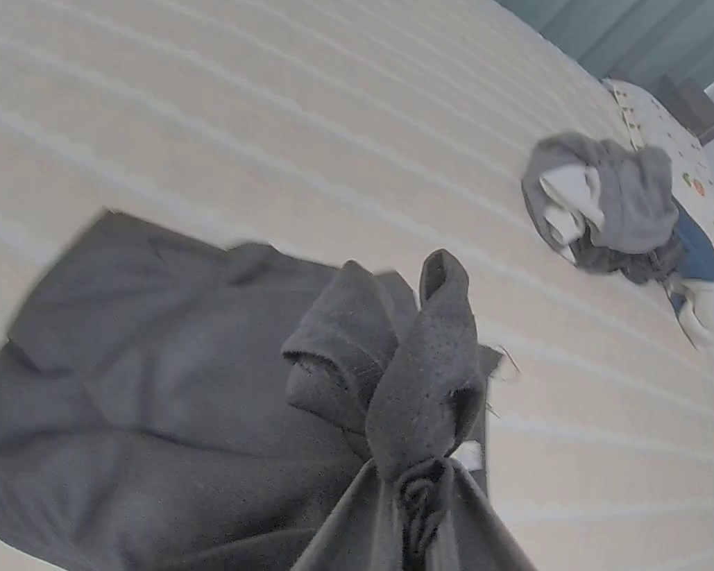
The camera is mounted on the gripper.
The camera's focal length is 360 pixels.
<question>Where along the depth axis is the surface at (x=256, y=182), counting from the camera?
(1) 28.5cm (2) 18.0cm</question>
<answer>1</answer>
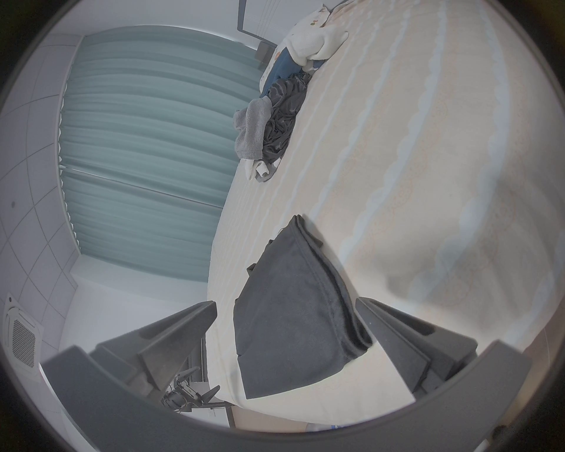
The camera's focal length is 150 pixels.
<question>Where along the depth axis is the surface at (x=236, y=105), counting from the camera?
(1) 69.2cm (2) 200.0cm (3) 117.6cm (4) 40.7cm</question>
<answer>3</answer>
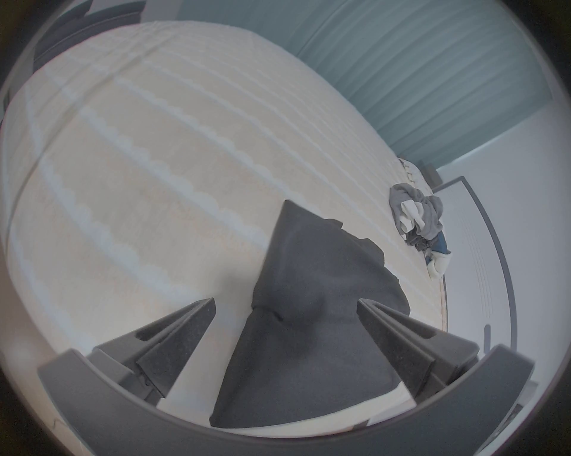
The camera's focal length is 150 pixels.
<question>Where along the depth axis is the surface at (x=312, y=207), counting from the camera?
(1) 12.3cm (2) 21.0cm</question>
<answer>2</answer>
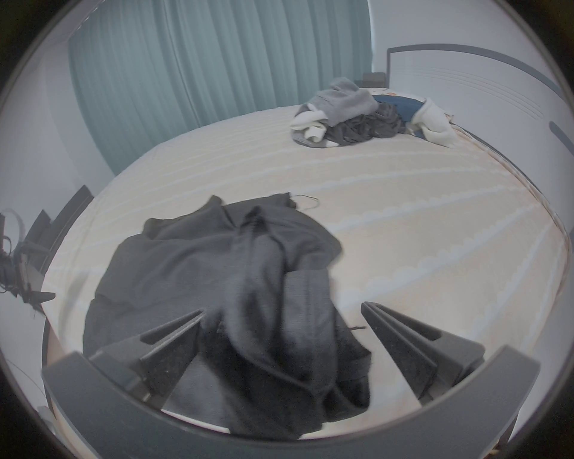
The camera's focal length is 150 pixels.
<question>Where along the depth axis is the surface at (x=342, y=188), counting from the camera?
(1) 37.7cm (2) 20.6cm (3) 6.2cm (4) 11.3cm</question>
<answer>2</answer>
